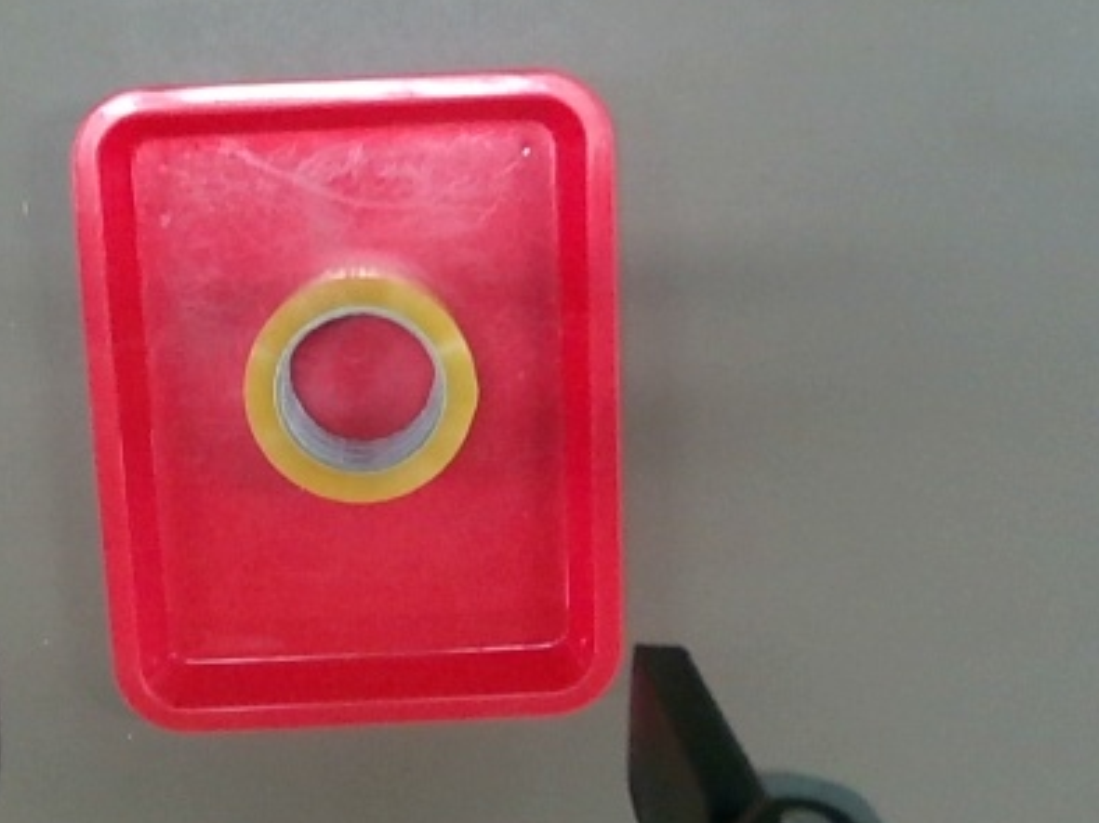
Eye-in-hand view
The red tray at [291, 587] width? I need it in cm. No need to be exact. I'd estimate 26 centimeters.
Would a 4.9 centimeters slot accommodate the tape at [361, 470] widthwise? No.
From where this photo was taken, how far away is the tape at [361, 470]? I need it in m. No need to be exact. The tape at [361, 470] sits about 0.52 meters away.
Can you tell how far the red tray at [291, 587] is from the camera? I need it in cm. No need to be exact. Maybe 58 centimeters.
